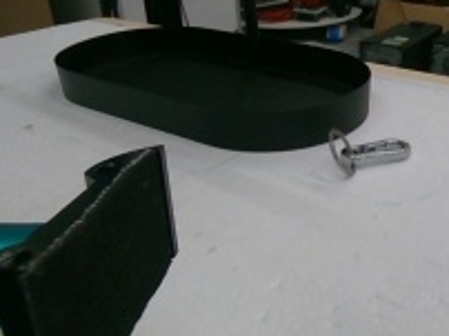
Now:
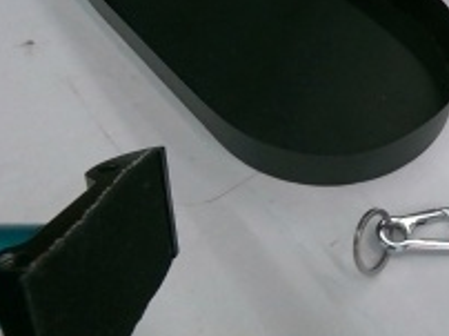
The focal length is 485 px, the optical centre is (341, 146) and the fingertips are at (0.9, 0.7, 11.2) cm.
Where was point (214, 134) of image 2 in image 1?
[201, 140]
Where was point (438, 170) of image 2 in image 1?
[374, 131]
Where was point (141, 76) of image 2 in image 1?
[130, 127]
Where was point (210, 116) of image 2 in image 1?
[197, 133]
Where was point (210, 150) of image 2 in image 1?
[199, 150]
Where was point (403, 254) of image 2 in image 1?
[365, 165]
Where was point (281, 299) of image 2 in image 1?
[284, 199]
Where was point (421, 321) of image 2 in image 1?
[392, 190]
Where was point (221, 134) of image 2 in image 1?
[208, 139]
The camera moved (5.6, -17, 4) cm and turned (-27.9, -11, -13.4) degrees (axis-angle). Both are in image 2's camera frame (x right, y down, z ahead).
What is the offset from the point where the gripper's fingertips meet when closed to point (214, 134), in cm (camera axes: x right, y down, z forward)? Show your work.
In image 1: (201, 140)
Lens distortion: small
Corrected for the turn = (201, 140) rotated by (27.9, 11, 13.4) degrees = (321, -139)
Shift in y = -139 - 134 = -273 px
Pixels from centre = -139 - 146 = -285 px
Depth = (focal length * move down - pixels from centre * move ahead) / shift = (485 * (-17) - (-285) * 4) / (-273) = (-8245 - (-1140)) / (-273) = -7105 / (-273) = 26.0 cm
Right of the camera = (x - centre x) * depth / focal length = (214 - 341) * 26.0 / 485 = -6.8 cm
Down from the camera = (y - centre y) * depth / focal length = (134 - 146) * 26.0 / 485 = -0.6 cm
From the fingertips = (right, down, depth) - fingertips = (-6.8, -0.6, 26.0) - (0.9, 0.7, 11.2) = (-7.7, -1.3, 14.8) cm
Between the fingers? no
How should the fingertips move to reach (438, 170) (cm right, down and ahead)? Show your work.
In image 1: (374, 131)
Lens distortion: small
Corrected for the turn = (374, 131) rotated by (27.9, 11, 13.4) degrees = (518, -111)
Shift in y = -111 - 170 = -281 px
Pixels from centre = -111 - 146 = -257 px
Depth = (focal length * move down - pixels from centre * move ahead) / shift = (485 * (-17) - (-257) * 4) / (-281) = (-8245 - (-1028)) / (-281) = -7217 / (-281) = 25.7 cm
Right of the camera = (x - centre x) * depth / focal length = (438 - 341) * 25.7 / 485 = 5.1 cm
Down from the camera = (y - centre y) * depth / focal length = (170 - 146) * 25.7 / 485 = 1.3 cm
From the fingertips = (right, down, depth) - fingertips = (5.1, 1.3, 25.7) - (0.9, 0.7, 11.2) = (4.2, 0.6, 14.5) cm
Between the fingers? no
